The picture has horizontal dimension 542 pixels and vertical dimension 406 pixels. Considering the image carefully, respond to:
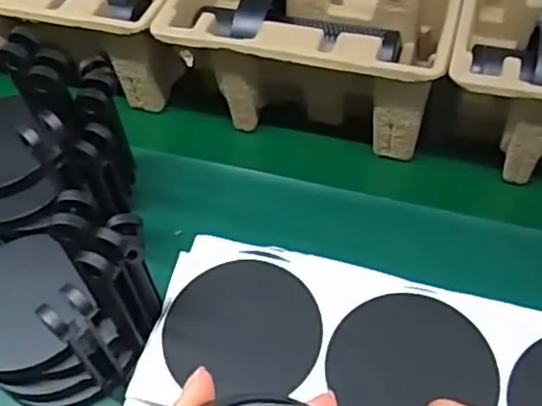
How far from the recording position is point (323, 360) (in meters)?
0.378

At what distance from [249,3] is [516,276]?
293 mm

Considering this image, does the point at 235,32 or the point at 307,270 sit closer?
the point at 307,270

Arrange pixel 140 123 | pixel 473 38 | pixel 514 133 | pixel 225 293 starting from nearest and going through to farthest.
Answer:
pixel 225 293 → pixel 514 133 → pixel 473 38 → pixel 140 123

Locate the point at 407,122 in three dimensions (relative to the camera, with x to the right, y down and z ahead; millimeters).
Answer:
(105, -62, 493)

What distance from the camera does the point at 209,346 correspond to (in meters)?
0.388

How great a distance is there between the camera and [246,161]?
1.888 feet

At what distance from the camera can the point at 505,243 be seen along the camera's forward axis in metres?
0.481

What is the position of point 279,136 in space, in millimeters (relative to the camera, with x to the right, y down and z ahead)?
(7, -59, 569)

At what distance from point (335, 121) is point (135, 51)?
0.593 ft

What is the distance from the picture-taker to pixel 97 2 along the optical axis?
1.680 feet

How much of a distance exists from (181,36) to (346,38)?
12.6 cm

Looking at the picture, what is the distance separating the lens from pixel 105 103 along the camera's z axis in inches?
16.28

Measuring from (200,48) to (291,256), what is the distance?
0.183 metres

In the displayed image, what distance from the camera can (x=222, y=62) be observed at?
19.74 inches

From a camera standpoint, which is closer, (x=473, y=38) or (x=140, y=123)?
(x=473, y=38)

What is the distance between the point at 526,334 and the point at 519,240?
0.117 meters

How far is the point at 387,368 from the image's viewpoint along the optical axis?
377 mm

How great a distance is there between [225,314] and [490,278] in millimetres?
209

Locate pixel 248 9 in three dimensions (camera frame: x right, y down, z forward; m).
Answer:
(-0.018, -0.155, 0.507)

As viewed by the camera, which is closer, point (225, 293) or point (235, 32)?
point (225, 293)

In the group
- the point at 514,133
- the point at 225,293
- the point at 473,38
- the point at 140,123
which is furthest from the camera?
the point at 140,123

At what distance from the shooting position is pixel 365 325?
39.0 cm
